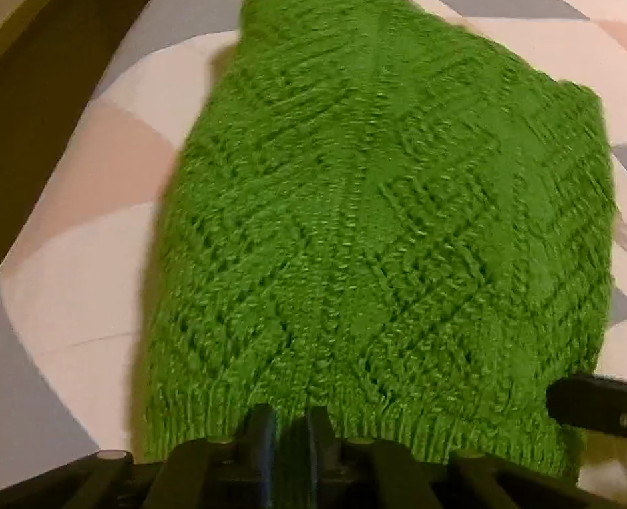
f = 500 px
The distance from the camera to the point at (532, 304) comes out to seven inches.
The distance between the lens and the point at (131, 37) is twelve inches.
The z-distance from the camera to the point at (405, 274) is seven inches.
In this photo, of the point at (452, 477) and the point at (197, 379), the one closer to the camera is the point at (452, 477).
